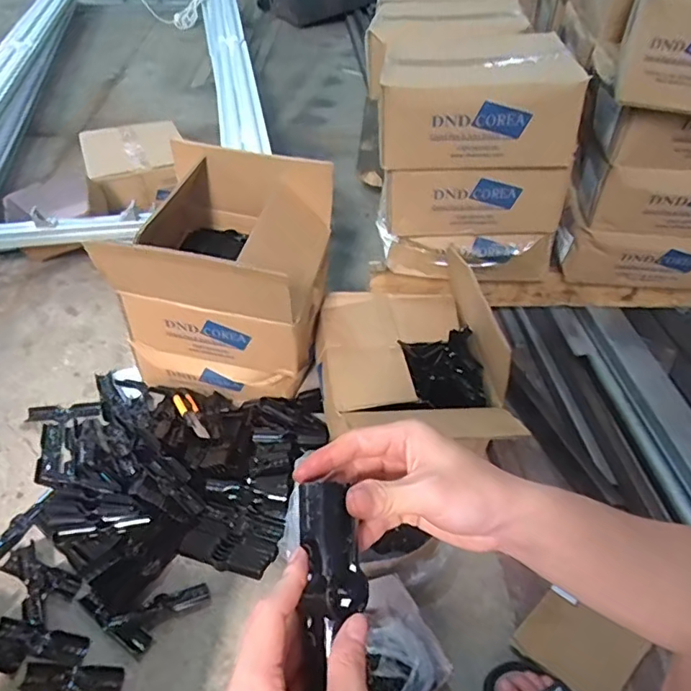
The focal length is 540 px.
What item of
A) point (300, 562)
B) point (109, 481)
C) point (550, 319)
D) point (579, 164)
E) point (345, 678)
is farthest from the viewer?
point (550, 319)

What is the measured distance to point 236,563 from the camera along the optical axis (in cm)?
80.3

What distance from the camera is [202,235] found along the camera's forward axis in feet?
3.47

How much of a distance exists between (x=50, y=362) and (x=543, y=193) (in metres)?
1.01

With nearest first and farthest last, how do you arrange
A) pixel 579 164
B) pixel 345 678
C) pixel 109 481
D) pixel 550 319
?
pixel 345 678 → pixel 109 481 → pixel 579 164 → pixel 550 319

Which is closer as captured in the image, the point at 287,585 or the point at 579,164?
the point at 287,585

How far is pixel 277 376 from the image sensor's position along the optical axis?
3.151 ft

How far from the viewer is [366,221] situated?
1503 mm

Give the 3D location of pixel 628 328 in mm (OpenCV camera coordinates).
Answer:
(601, -36, 1142)

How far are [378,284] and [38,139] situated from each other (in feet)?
4.31

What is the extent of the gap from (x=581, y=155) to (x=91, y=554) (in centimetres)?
107.9

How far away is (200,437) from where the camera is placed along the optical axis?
888 millimetres

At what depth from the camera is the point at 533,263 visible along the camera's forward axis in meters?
1.05

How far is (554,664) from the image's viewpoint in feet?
2.41

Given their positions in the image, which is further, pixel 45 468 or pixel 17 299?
pixel 17 299

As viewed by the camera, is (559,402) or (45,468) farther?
(559,402)

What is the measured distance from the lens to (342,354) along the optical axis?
957 mm

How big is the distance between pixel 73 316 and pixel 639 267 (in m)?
1.19

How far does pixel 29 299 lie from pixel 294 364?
2.382 feet

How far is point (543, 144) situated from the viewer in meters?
1.01

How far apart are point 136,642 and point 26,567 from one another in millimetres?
216

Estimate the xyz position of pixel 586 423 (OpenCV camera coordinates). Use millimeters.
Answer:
(444, 144, 992)

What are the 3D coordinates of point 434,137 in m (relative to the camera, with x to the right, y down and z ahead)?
(0.141, -0.329, 0.851)
